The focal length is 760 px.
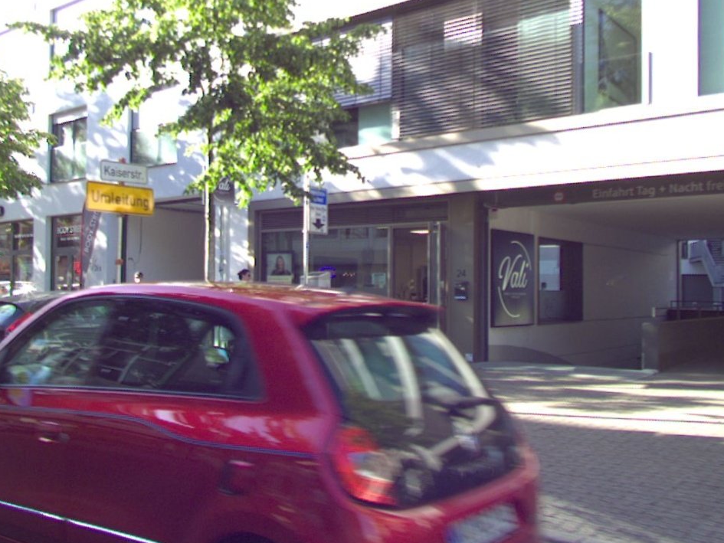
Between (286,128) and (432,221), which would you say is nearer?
(286,128)

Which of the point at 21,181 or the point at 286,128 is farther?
the point at 21,181

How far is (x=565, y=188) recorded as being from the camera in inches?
523

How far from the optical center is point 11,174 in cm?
1789

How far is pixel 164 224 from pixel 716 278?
108 ft

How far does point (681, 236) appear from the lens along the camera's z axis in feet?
78.1

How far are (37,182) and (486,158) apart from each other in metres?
11.7

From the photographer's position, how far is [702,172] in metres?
12.0

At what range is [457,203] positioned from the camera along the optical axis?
14089 millimetres

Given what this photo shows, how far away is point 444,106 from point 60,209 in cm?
1220

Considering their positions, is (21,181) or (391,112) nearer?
(391,112)

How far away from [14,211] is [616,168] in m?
17.7

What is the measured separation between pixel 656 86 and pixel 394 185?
14.9ft

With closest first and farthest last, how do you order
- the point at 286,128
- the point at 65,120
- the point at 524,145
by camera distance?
the point at 286,128
the point at 524,145
the point at 65,120

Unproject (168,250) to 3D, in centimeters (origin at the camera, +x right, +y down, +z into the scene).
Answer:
(-549, -58, 2126)

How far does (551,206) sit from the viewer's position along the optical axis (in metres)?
15.5

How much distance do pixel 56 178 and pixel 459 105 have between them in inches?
512

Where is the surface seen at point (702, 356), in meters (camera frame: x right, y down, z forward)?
(4.77, 1.16, 11.30)

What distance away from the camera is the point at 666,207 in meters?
15.9

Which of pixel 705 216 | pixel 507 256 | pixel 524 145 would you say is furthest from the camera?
pixel 705 216

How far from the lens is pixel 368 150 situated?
14484mm

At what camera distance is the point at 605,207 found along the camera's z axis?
15.7 m

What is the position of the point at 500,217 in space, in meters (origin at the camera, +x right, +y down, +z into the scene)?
(2.59, -1.00, 14.78)
